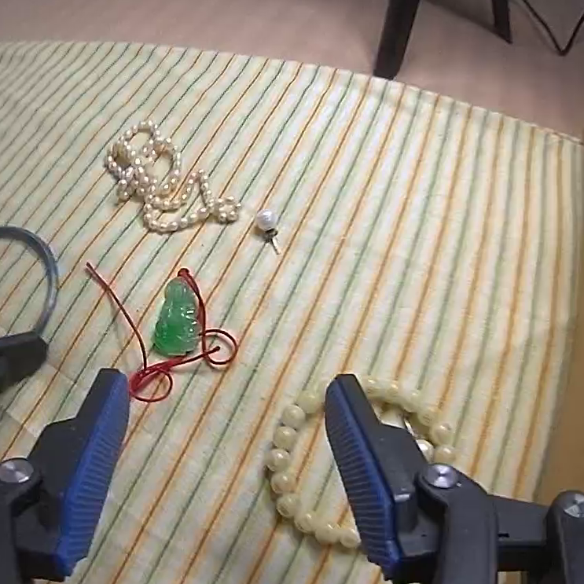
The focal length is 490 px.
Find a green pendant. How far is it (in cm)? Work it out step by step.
Position in the image: (175, 337)
Edges: (171, 356), (186, 283)
Span in the image = √((186 - 171)² + (356 - 283)²) = 75 px
True span ≈ 2.8 cm
Distance = focal length × true span / span in the image = 490 × 2.8 / 75 = 18.3 cm
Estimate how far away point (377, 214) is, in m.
0.192
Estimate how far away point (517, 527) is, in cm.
6.0
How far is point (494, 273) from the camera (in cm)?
17.3
